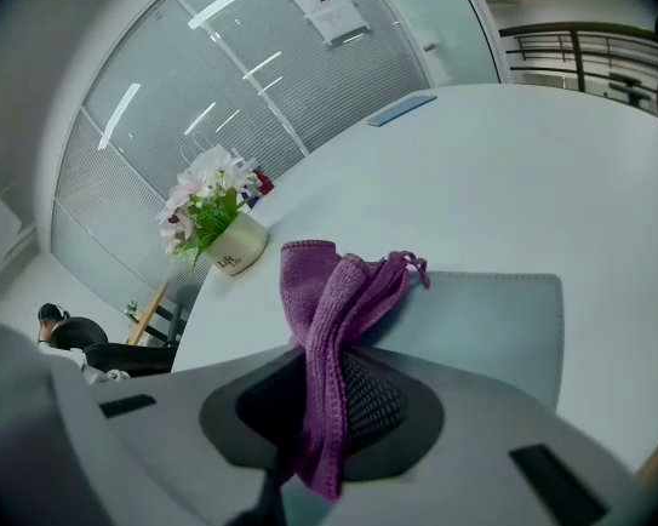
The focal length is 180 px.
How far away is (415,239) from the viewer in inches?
6.31

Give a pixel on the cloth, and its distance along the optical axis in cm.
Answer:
(336,292), 10.1 cm

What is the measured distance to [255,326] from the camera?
0.213 meters

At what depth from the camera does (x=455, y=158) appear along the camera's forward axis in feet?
0.646

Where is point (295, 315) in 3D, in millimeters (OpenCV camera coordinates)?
(-21, 32, 108)

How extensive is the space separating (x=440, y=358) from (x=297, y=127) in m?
1.469

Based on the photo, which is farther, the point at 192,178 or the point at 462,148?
the point at 192,178

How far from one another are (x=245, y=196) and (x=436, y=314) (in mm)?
766

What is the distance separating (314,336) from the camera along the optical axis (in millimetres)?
97

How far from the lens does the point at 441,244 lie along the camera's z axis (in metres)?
0.141

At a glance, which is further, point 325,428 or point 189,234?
point 189,234

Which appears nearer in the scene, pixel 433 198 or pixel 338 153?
pixel 433 198

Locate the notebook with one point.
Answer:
(492, 316)

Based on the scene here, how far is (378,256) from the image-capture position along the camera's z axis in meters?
0.173

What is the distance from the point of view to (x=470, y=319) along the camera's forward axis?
88mm

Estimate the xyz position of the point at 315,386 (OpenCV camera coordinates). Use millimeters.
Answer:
(-7, 67, 89)

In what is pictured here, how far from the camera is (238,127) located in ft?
3.363

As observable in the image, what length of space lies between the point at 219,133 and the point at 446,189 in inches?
58.87

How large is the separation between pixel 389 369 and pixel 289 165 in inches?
57.51
